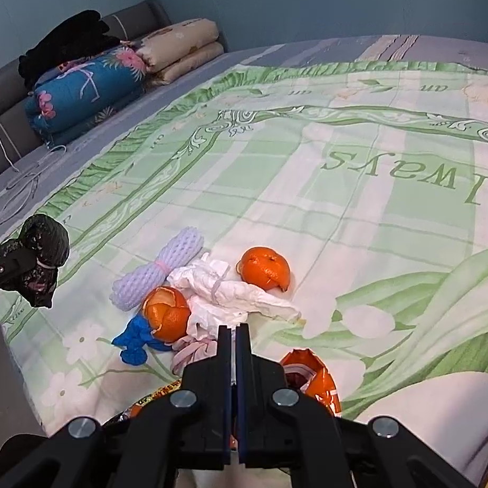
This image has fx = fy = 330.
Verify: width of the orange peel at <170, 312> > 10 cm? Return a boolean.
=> False
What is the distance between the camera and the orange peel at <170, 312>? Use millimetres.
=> The orange peel at <170, 312> sits 313 mm from the camera.
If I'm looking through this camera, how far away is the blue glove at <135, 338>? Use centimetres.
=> The blue glove at <135, 338> is at a depth of 34.6 cm.
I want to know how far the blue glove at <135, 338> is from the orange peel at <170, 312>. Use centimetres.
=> The blue glove at <135, 338> and the orange peel at <170, 312> sit about 6.9 cm from each other.
